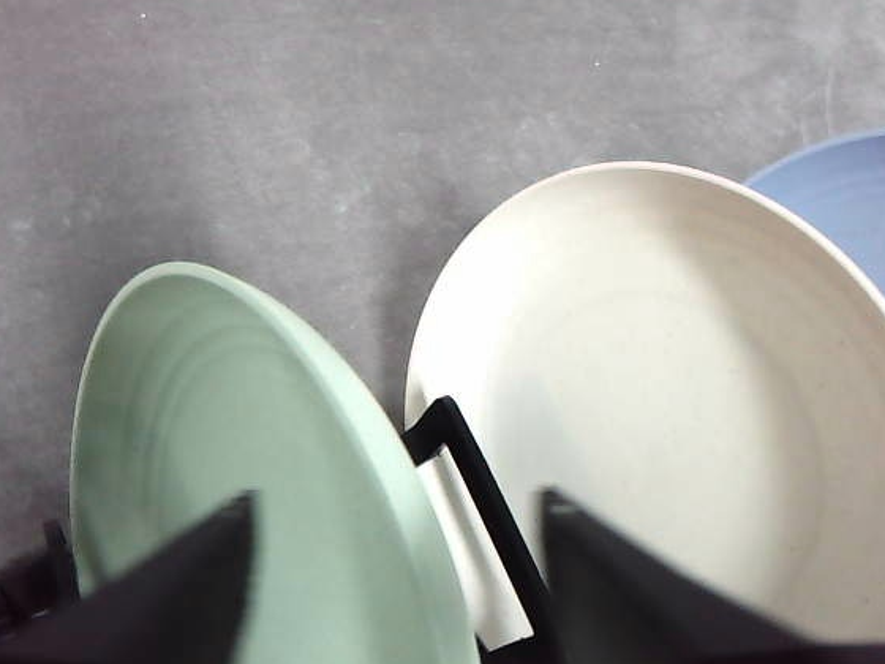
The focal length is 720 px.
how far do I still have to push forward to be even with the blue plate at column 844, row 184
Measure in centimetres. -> About 21.5 cm.
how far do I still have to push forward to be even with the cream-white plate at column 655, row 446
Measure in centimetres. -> About 10.9 cm.
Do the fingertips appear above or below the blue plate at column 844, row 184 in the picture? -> Below.
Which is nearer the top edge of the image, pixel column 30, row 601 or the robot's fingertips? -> The robot's fingertips.
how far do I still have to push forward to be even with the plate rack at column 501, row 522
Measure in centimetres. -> About 11.6 cm.
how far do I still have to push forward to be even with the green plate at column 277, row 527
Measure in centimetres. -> About 5.2 cm.
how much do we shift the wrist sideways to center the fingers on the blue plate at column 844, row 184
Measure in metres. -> Right: 0.199 m.
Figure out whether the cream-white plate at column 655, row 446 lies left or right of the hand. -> Right.
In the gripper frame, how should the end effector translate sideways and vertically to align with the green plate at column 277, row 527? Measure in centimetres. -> Left: 3.2 cm, then down: 3.7 cm.
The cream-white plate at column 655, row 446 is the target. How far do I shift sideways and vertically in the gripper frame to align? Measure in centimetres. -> Right: 8.9 cm, then down: 4.1 cm.
